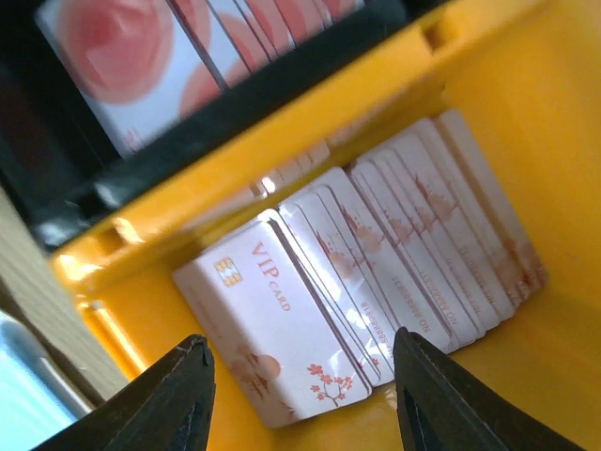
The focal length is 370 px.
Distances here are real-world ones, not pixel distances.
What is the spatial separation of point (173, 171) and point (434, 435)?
81 millimetres

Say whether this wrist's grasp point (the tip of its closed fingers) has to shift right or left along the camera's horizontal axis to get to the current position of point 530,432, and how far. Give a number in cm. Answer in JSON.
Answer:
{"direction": "right", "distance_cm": 3.1}

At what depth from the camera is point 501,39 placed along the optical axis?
0.308 ft

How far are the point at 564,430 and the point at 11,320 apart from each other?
0.230 m

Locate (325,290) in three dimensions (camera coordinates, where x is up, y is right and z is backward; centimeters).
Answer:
(-2.6, 1.0, -15.1)

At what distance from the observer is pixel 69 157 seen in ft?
0.468

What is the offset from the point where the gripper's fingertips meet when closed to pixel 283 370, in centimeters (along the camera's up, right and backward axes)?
(-3.0, -0.9, -6.4)

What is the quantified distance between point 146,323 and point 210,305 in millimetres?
30

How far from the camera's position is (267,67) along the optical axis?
0.277ft

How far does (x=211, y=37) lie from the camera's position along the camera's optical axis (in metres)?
0.144

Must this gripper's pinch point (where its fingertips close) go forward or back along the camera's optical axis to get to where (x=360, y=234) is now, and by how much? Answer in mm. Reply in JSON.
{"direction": "forward", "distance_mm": 52}

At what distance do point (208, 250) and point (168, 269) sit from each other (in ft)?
0.065

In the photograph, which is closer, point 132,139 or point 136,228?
point 136,228

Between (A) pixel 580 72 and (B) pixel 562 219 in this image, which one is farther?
(B) pixel 562 219

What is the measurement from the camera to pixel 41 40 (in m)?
0.151

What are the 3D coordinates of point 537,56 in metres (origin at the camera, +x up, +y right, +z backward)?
(0.043, 0.059, -0.092)

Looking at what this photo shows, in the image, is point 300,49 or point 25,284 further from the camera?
point 25,284

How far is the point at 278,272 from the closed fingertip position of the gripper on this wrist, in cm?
5.9

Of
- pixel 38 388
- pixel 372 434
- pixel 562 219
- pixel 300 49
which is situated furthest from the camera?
pixel 38 388

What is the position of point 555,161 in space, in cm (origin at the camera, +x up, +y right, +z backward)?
(1.9, 7.5, -10.8)

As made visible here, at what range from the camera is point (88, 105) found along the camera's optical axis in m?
0.154

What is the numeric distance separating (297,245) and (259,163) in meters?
0.071

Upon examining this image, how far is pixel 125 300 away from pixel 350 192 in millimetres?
93

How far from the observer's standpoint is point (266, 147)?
0.082 meters

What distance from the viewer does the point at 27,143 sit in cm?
13.0

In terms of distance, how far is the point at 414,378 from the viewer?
7.8 cm

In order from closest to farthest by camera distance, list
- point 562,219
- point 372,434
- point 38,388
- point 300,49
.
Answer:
point 300,49 → point 562,219 → point 372,434 → point 38,388
